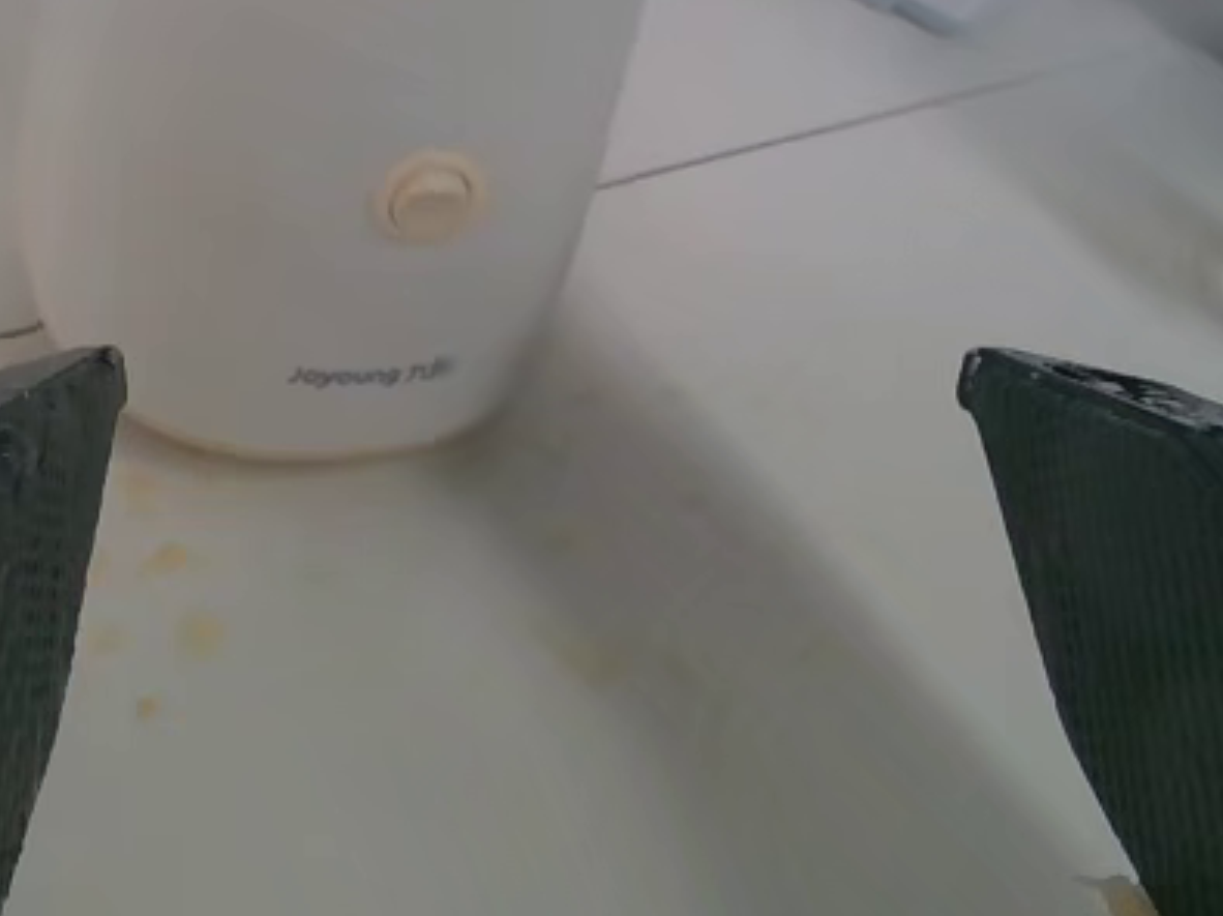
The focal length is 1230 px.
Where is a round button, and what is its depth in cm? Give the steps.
Position in the image: (429, 197)
Opposite edges: (411, 240), (453, 157)
Size in pixels = √((453 - 411)² + (240 - 157)²) = 93 px
True size ≈ 1.9 cm
Distance from the camera = focal length × true size / size in pixels = 1230 × 1.9 / 93 = 25.1 cm
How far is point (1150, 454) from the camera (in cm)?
7.7
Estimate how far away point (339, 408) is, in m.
0.26
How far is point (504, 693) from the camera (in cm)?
23.9
